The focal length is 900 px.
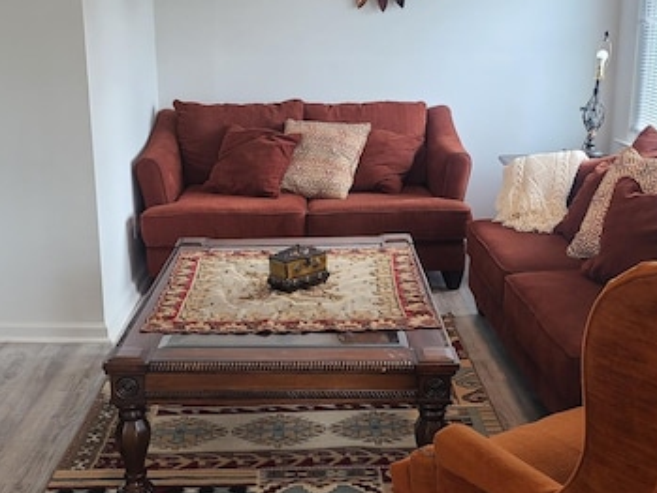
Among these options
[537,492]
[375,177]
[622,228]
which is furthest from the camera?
[375,177]

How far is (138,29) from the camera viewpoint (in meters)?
4.90

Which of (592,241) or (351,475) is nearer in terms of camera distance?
(351,475)

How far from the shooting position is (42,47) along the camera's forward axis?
3786 mm

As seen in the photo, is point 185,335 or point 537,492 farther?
point 185,335

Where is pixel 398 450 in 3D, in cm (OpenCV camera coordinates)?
(24, 69, 305)

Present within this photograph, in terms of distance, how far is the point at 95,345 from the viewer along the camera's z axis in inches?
159

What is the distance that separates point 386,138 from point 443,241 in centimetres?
77

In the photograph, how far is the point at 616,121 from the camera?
17.9 feet

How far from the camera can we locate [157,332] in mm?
2717

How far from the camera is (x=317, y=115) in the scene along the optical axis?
17.1ft

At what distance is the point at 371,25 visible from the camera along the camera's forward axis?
17.7ft

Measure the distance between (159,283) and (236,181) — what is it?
5.71 feet

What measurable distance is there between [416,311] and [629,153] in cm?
139

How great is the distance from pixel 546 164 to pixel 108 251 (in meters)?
2.09

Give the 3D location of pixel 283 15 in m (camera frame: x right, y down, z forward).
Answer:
(-0.27, -1.37, 5.37)

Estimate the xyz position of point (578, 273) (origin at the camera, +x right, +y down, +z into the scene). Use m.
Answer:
(0.96, 0.11, 3.47)

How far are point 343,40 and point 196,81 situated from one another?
0.92 meters

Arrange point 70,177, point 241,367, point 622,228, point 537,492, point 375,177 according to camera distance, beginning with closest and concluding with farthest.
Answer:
point 537,492, point 241,367, point 622,228, point 70,177, point 375,177

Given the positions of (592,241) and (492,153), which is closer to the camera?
(592,241)

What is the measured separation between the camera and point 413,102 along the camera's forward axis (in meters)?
5.36

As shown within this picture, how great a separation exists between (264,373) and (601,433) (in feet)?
3.96

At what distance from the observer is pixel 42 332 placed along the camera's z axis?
160 inches
